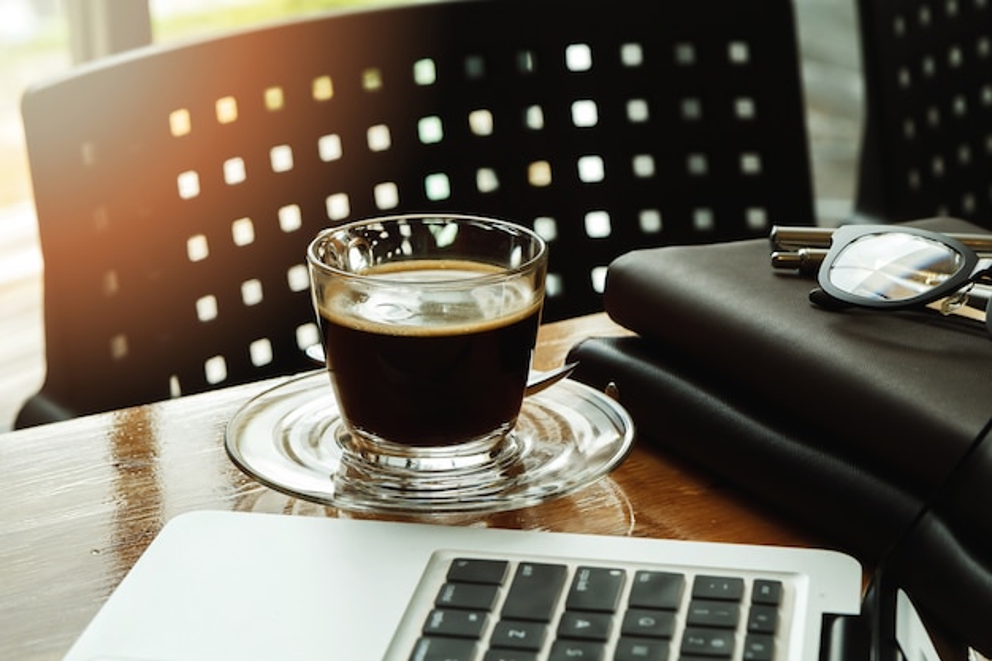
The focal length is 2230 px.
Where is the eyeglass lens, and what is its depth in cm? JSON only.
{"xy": [894, 267], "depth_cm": 79.1}
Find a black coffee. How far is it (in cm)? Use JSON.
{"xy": [430, 357], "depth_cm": 72.9}
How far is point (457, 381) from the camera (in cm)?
73.4
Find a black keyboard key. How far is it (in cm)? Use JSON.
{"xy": [455, 623], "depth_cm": 63.6}
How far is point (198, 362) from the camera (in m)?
1.010
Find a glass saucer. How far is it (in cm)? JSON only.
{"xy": [512, 476], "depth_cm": 73.4}
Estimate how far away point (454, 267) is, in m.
0.790
